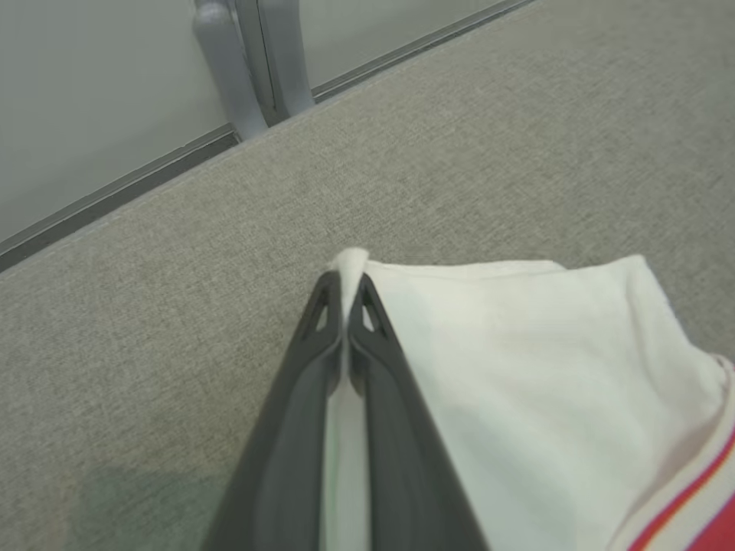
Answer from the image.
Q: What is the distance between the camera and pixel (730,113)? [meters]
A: The camera sees pixel (730,113) at a depth of 0.182 m.
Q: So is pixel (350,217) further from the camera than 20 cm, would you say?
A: No.
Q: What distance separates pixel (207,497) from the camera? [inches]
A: The distance from the camera to pixel (207,497) is 4.3 in.
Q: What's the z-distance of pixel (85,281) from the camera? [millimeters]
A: Looking through the camera, pixel (85,281) is about 130 mm away.
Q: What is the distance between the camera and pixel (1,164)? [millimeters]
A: Pixel (1,164) is at a depth of 327 mm.
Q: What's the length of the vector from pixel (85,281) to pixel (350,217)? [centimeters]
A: The actual distance between pixel (85,281) and pixel (350,217) is close to 10.5 cm.
